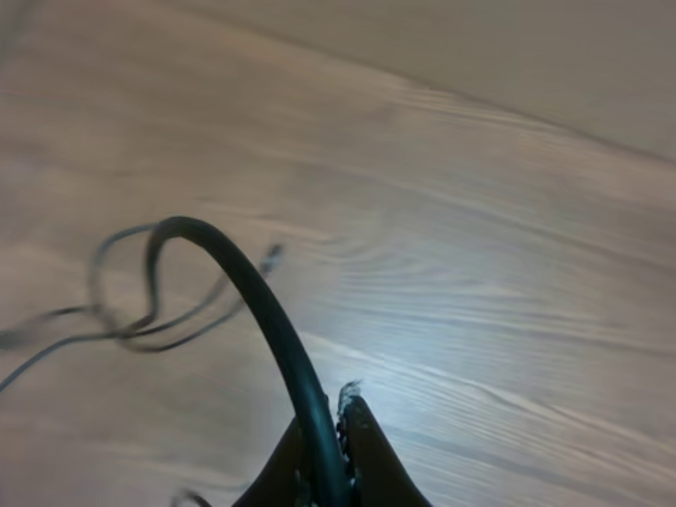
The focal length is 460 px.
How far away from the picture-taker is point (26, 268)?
51.1cm

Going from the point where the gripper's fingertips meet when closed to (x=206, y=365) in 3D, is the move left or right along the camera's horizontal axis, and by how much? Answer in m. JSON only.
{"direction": "left", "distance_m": 0.144}

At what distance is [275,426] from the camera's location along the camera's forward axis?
0.491 meters

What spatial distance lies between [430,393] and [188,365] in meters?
0.271

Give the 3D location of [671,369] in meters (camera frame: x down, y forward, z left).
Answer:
(0.143, 0.555, -0.410)

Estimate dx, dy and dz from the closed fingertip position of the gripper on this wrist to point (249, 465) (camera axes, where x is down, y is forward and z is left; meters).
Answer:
(0.188, 0.382, 0.092)

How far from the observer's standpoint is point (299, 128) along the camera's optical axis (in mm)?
599

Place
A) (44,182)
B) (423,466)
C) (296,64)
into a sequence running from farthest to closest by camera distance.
1. (296,64)
2. (44,182)
3. (423,466)

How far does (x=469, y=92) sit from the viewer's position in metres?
0.633

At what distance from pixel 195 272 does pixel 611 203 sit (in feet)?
1.810

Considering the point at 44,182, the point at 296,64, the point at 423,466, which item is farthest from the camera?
the point at 296,64

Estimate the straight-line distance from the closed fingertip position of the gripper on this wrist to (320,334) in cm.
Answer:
43.3

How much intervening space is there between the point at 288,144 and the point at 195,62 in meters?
0.173

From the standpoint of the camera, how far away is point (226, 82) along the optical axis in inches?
23.95

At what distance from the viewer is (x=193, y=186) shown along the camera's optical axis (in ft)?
1.837

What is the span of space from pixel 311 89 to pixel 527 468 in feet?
1.756

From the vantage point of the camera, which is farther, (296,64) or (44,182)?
(296,64)

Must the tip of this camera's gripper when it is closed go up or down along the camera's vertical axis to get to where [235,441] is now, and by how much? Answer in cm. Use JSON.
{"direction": "down", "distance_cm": 16.5}

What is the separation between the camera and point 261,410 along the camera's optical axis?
49.4 centimetres

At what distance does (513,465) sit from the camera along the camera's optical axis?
19.83 inches

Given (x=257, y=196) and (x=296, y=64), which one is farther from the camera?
(x=296, y=64)

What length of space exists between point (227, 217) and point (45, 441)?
0.301 meters

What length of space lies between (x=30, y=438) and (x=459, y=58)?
654 mm

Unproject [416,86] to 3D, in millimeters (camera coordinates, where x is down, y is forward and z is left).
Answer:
(-233, 637, -109)

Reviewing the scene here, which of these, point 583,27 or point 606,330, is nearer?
point 583,27

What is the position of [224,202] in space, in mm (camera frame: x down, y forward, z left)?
(-63, 558, 138)

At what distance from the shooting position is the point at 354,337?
0.527 metres
